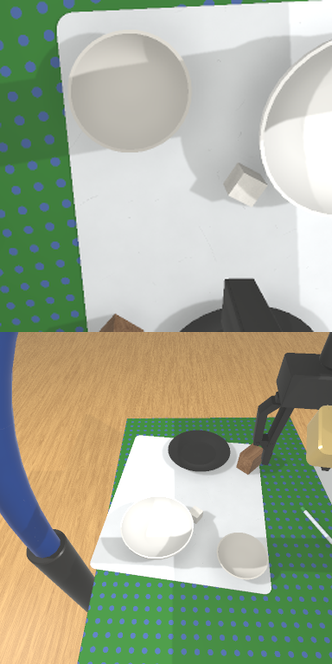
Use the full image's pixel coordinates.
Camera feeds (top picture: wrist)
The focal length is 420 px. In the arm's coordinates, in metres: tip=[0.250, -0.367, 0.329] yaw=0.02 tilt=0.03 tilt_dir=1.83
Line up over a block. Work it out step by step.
Block: pixel (244, 185)
Spot straight below the gripper: (126, 79)
Offset right in the picture ~ 0.110 m
Offset up in the picture ~ -0.097 m
Picture right, in the arm's axes = (cos(yaw), sin(yaw)) = (cos(0.02), sin(0.02)) = (1.000, 0.020)
Picture up, in the arm's axes = (-sin(yaw), cos(yaw)) = (-0.020, 1.000)
Move = offset right * picture right + offset up * picture up = 0.110 * (1.000, 0.020) + (-0.097) * (-0.020, 1.000) = (0.112, -0.095) m
New position = tip + move = (0.250, -0.367) + (0.112, -0.095) = (0.362, -0.462) m
Distance to move = sqrt(0.112**2 + (-0.095)**2) = 0.147 m
Lined up before moving (within 0.02 m)? 0.147 >= 0.02, so no
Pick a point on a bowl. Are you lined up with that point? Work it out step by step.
Bowl: pixel (129, 90)
Spot straight below the gripper: (126, 79)
Offset right in the picture ~ 0.003 m
Offset up in the picture ~ -0.010 m
Picture right, in the arm's axes = (cos(yaw), sin(yaw)) = (cos(0.02), sin(0.02)) = (1.000, 0.020)
Picture up, in the arm's axes = (-sin(yaw), cos(yaw)) = (-0.020, 1.000)
Move = offset right * picture right + offset up * picture up = 0.003 * (1.000, 0.020) + (-0.010) * (-0.020, 1.000) = (0.003, -0.010) m
New position = tip + move = (0.250, -0.367) + (0.003, -0.010) = (0.253, -0.377) m
Distance to move = sqrt(0.003**2 + (-0.010)**2) = 0.010 m
Lined up (within 0.02 m)? 0.010 < 0.02, so yes
